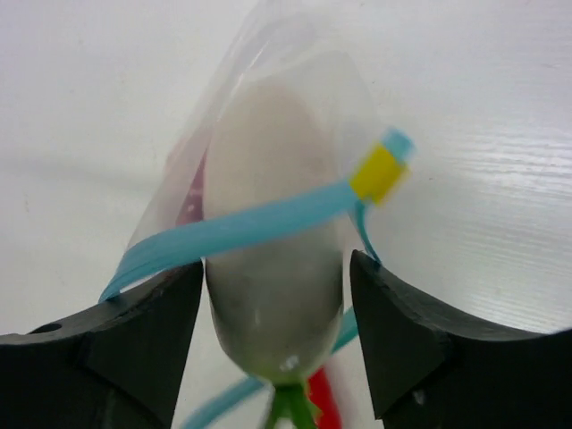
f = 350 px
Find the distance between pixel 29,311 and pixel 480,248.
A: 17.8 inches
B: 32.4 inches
A: 17.8 inches
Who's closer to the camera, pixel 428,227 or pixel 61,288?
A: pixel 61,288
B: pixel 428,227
B: pixel 428,227
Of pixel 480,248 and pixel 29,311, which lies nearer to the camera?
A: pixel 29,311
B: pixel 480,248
B: pixel 480,248
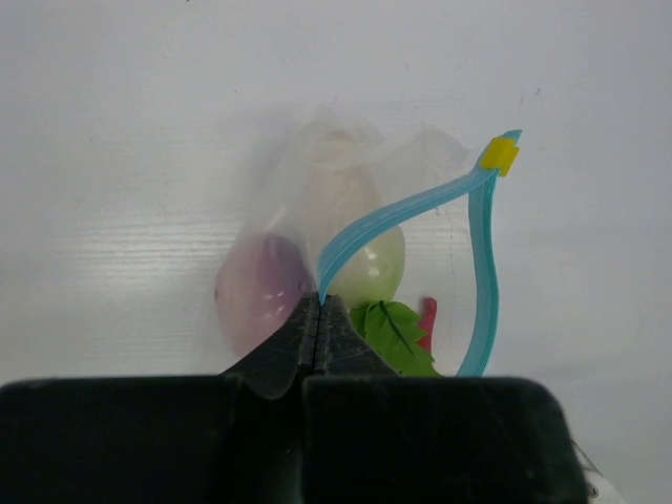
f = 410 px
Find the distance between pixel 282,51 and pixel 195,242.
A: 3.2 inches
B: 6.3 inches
B: 6.3 inches
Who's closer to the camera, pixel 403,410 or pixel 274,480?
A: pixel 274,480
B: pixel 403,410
B: pixel 403,410
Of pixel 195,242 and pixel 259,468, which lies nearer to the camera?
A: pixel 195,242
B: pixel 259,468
B: pixel 259,468
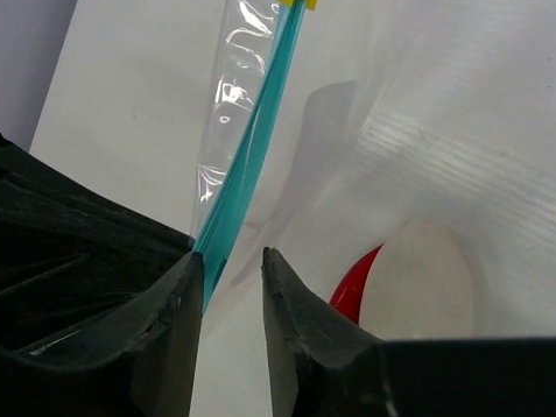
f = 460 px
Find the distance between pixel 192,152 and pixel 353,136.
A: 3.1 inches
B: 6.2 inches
B: 6.2 inches
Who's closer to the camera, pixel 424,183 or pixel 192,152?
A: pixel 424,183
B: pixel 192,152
A: pixel 424,183
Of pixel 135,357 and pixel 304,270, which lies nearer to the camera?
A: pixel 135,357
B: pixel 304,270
A: pixel 135,357
